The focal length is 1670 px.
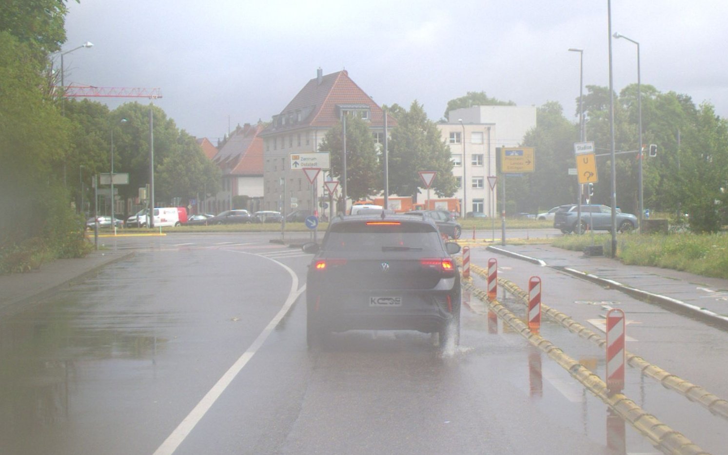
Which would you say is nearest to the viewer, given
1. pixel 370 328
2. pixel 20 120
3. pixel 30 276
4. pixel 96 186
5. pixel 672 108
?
pixel 370 328

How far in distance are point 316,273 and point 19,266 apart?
2485cm

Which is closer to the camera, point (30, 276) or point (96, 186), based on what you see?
point (30, 276)

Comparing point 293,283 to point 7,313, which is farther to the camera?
point 7,313

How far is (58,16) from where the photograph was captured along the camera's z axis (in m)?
21.6

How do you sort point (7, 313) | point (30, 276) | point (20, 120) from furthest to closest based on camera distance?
point (30, 276), point (20, 120), point (7, 313)

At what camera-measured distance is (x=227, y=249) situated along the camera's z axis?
18.3m

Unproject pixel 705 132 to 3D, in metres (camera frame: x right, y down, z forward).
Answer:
(15.15, -4.17, 74.08)

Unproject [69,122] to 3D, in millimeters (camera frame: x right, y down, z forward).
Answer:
(-5847, -2066, 33245)

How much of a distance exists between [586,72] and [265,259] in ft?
112

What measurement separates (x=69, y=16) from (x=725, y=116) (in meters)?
56.2

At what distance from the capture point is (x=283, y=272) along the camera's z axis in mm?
18267

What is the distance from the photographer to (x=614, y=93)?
50.9 m

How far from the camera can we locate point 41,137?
95.4ft

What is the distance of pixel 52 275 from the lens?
145 feet

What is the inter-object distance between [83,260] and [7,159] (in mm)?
25557

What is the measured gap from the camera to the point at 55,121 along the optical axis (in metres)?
31.0

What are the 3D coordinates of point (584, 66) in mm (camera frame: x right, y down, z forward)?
(6737, -4886, 51036)

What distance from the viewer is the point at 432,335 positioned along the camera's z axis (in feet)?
59.7

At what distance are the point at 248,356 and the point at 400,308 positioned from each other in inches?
68.8

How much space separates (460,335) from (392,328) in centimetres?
75

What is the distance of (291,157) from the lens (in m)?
74.7

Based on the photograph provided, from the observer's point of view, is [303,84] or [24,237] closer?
[24,237]
